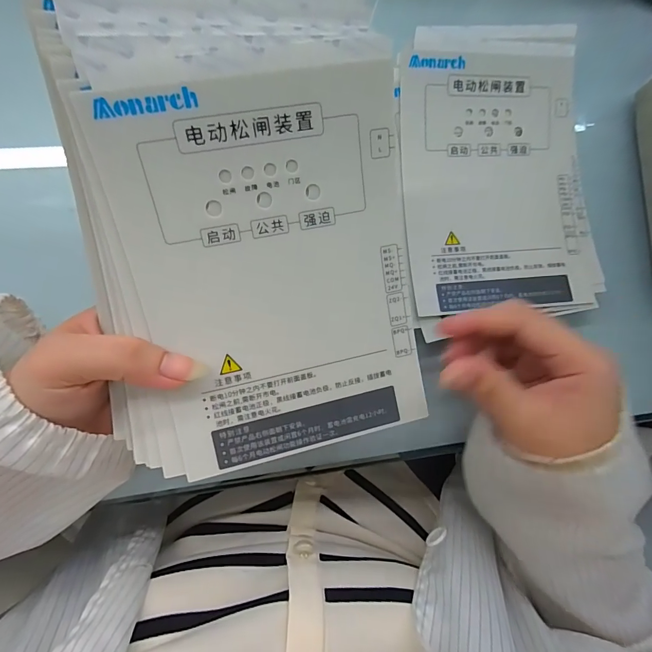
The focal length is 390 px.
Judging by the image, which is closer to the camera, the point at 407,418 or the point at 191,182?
the point at 191,182

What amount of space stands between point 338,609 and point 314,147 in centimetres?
24.5

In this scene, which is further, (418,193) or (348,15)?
(418,193)

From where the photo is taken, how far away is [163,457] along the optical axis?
19.4 centimetres

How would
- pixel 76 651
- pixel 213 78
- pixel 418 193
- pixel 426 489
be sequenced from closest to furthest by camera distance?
pixel 213 78
pixel 76 651
pixel 418 193
pixel 426 489

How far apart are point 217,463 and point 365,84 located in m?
0.191

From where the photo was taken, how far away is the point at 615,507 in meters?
0.200

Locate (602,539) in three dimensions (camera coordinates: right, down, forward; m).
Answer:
(0.148, 0.114, 0.209)

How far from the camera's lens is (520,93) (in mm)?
279

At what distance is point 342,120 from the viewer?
0.175 m

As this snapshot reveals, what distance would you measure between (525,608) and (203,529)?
239 mm

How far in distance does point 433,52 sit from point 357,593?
1.133 feet

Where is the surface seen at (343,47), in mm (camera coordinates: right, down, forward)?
(7, -116, 163)

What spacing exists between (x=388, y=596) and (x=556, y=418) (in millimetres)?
140

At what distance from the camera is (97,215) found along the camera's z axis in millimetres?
169

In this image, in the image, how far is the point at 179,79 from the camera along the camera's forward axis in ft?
0.507

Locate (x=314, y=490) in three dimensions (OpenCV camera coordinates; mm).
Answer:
(-10, 137, 325)

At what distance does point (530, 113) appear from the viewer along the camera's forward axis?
282 millimetres

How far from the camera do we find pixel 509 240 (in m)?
0.279

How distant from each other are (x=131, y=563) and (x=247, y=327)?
18.0cm

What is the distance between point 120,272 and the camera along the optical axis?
17.7 cm

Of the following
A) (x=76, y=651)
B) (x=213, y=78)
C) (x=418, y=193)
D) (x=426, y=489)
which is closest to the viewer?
(x=213, y=78)

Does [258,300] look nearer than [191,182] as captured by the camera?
No
